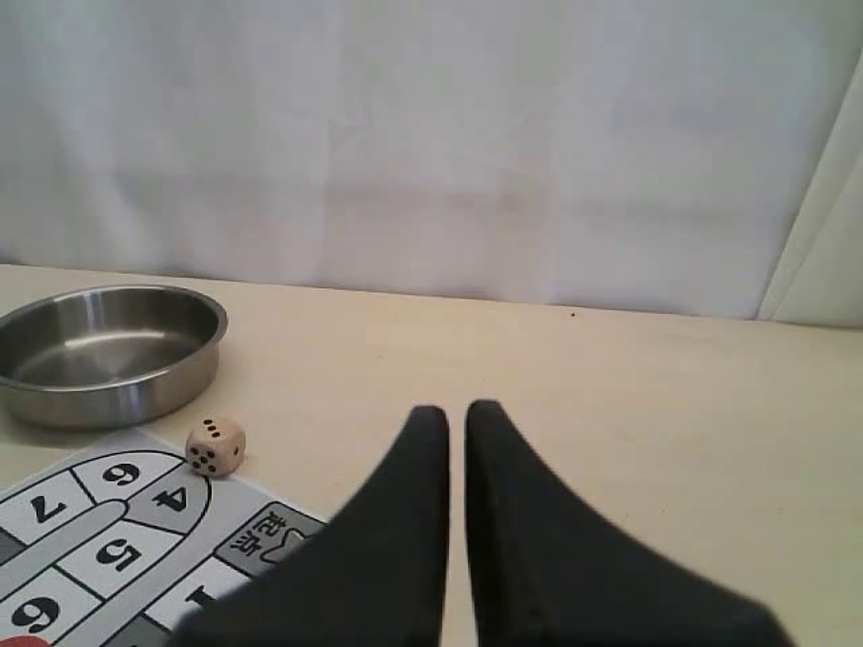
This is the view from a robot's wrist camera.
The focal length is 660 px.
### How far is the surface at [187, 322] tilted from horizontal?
70°.

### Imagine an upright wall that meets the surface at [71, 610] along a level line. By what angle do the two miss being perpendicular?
1°.

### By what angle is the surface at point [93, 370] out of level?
2°.

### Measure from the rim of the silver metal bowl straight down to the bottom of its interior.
4.4 cm.

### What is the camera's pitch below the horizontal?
26°.

